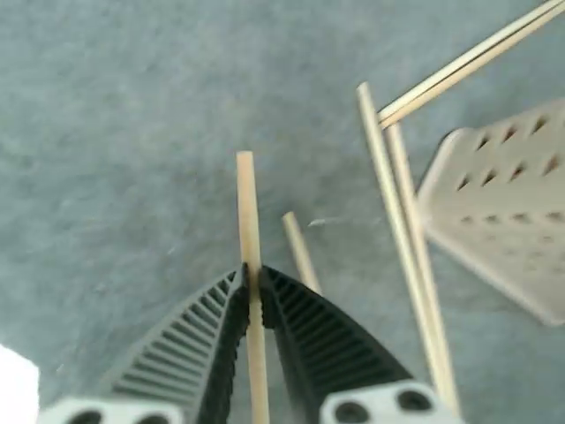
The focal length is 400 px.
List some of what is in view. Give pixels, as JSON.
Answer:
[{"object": "thin pale wooden chopstick", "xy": [245, 213]}]

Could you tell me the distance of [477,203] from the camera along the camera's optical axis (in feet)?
0.646

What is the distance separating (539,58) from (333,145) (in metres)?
0.177

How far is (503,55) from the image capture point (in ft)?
0.881

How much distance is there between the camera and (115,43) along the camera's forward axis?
0.189m

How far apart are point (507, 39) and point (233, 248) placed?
23.3 centimetres

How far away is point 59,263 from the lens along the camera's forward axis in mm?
175

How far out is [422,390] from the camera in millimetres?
74

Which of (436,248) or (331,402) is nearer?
(331,402)

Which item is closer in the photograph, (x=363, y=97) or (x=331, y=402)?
(x=331, y=402)

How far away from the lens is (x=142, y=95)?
7.53 inches

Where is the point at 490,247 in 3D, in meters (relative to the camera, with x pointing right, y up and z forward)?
(0.112, -0.019, 0.215)

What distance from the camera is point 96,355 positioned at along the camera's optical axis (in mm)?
177

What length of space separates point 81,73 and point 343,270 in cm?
16.2

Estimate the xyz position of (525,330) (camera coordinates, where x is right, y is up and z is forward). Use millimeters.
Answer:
(160, -77, 261)

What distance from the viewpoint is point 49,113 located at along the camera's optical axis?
178mm

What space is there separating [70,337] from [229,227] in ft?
0.280

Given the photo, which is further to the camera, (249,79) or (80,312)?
(249,79)
